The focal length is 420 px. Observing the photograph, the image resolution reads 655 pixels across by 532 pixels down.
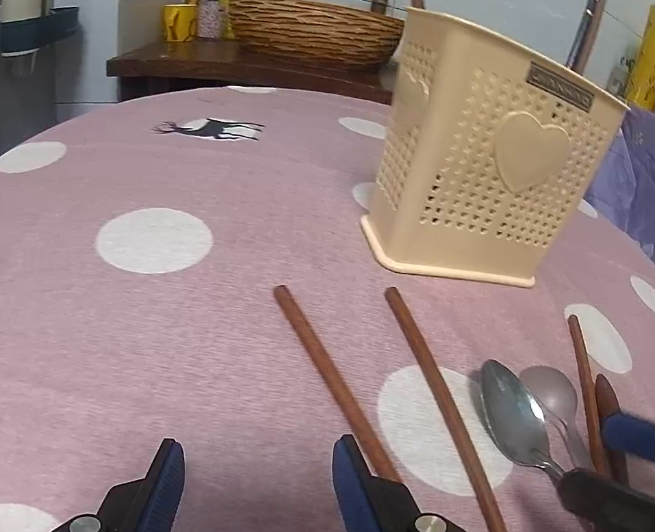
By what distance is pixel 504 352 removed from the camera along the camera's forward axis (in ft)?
0.750

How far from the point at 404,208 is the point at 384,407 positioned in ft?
0.386

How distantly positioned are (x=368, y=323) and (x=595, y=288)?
0.835 feet

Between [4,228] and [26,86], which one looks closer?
[4,228]

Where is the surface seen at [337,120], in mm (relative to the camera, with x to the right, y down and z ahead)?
(16, -180, 499)

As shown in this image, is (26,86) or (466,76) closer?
(466,76)

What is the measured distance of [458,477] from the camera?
0.513 feet

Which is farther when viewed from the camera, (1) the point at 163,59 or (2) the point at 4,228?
(1) the point at 163,59

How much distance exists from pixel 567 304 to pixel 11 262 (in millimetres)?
387

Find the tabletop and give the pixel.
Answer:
(51, 360)

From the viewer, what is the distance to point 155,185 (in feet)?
0.951

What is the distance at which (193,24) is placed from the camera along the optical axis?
36.69 inches

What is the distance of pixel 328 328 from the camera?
209 millimetres

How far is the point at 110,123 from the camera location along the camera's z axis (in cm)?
38.4

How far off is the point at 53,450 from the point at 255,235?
0.173m

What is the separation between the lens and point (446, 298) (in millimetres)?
255

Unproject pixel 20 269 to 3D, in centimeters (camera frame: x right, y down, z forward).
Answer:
(-17.3, -0.5, 19.4)

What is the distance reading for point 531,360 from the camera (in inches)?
9.01
